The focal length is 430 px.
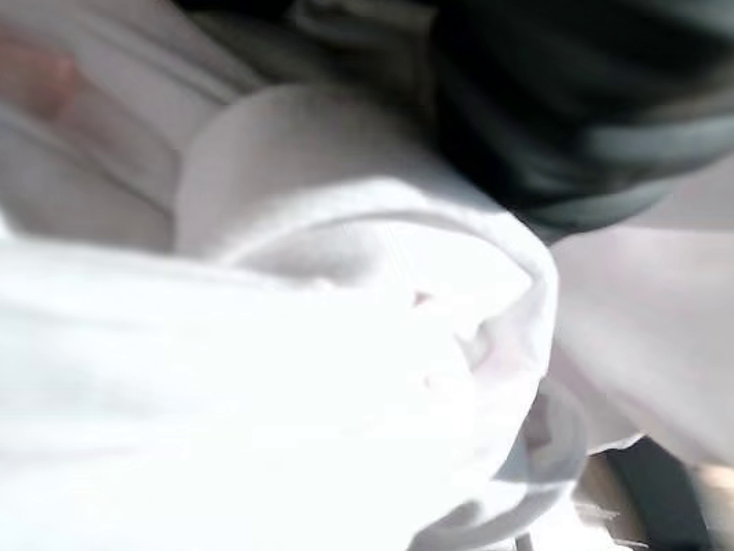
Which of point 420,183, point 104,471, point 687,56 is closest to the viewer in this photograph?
point 687,56

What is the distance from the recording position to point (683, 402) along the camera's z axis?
0.442 ft

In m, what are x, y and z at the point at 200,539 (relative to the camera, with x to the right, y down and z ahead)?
(-0.032, 0.051, 0.082)

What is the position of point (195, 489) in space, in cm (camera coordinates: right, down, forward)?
(-3.5, 4.4, 8.7)

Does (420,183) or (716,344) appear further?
(716,344)

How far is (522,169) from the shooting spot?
0.07 meters

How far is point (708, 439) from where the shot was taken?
4.69 inches

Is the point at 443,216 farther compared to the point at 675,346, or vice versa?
the point at 675,346

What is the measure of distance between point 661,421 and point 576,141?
0.12 m

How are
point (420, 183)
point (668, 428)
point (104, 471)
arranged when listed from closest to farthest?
1. point (420, 183)
2. point (104, 471)
3. point (668, 428)

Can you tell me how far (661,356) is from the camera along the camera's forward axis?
0.14 metres

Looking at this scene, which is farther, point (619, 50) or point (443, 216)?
point (443, 216)

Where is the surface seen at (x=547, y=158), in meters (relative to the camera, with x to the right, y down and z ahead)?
(0.026, -0.017, 0.064)

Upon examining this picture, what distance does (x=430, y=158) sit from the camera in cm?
7.0

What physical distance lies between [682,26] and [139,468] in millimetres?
113

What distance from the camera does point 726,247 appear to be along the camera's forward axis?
0.311 ft

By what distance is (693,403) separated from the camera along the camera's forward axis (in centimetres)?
13.3

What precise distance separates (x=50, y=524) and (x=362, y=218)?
8.2 centimetres

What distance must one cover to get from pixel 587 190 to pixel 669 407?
0.10 meters

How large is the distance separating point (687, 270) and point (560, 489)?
2.56 inches

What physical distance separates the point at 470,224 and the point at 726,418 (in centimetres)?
10.4

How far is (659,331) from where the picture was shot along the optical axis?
0.14 m

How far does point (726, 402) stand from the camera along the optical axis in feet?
0.40
